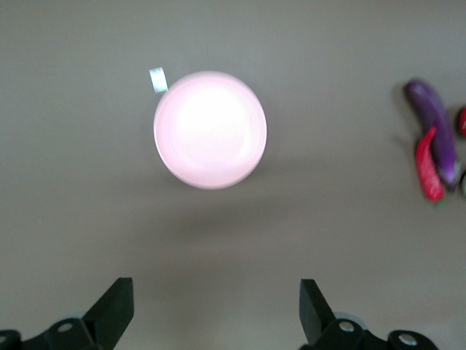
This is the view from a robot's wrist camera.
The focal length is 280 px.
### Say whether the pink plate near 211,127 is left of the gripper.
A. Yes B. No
A

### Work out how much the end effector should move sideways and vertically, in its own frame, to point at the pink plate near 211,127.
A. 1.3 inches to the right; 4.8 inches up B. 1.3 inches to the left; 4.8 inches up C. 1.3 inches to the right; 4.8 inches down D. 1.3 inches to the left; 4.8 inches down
B

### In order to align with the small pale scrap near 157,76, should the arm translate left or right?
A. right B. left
B

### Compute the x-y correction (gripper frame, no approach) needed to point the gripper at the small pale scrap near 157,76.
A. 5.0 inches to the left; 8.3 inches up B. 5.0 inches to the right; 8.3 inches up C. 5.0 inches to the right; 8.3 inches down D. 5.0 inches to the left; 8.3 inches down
A

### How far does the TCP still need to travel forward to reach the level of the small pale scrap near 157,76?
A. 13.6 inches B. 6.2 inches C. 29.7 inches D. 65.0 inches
A

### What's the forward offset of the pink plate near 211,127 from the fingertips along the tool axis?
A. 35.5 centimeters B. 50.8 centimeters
A

